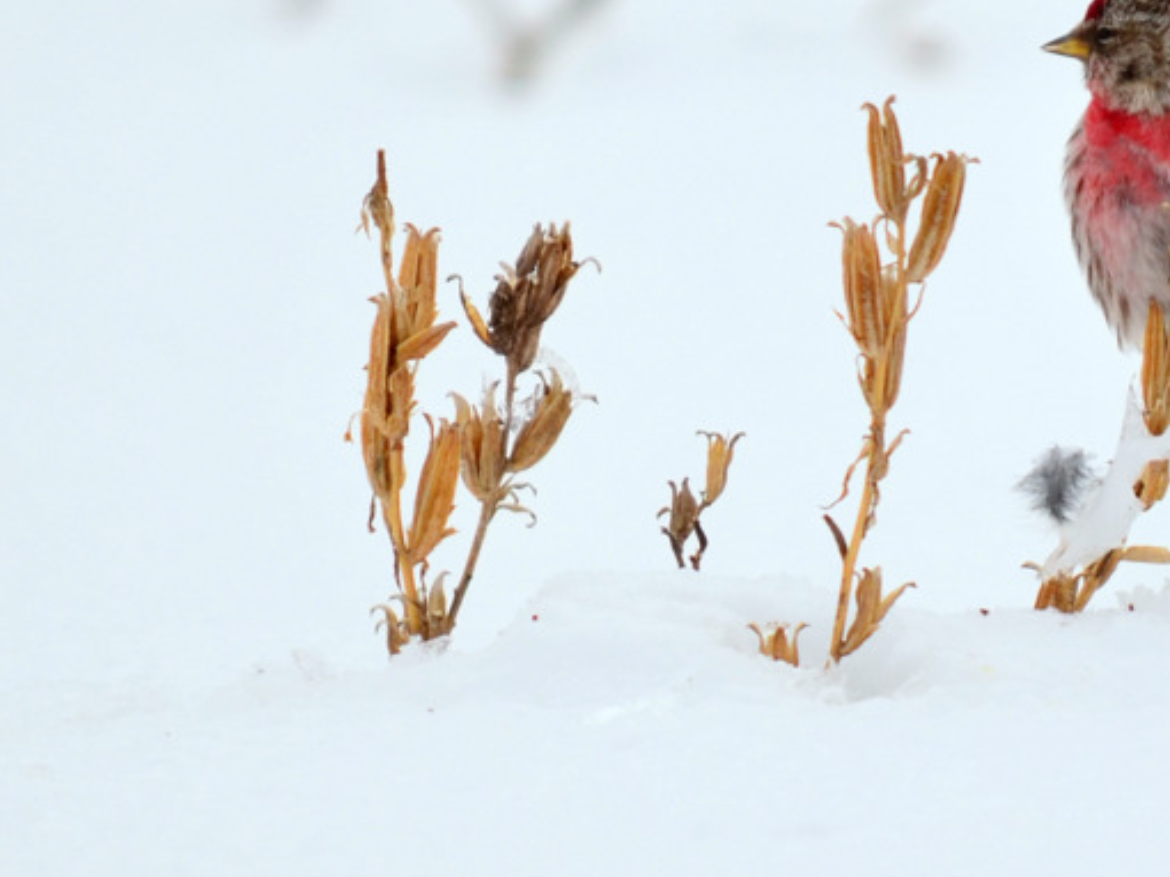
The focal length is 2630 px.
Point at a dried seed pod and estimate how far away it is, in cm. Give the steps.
Location: (434, 492)
Edges: (420, 561), (448, 421)
Apparent size = √((448 - 420)² + (561 - 421)²) = 143 px
Physical size ≈ 2.9 cm
Depth = focal length × physical size / apparent size = 2630 × 2.9 / 143 = 53.3 cm
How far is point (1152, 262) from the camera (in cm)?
57.2
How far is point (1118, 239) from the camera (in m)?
0.58
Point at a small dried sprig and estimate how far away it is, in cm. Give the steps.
Location: (882, 340)
Edges: (843, 657), (891, 97)
Apparent size = √((891 - 843)² + (657 - 97)²) = 562 px
Physical size ≈ 11.4 cm
Depth = focal length × physical size / apparent size = 2630 × 11.4 / 562 = 53.3 cm
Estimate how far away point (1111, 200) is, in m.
0.58
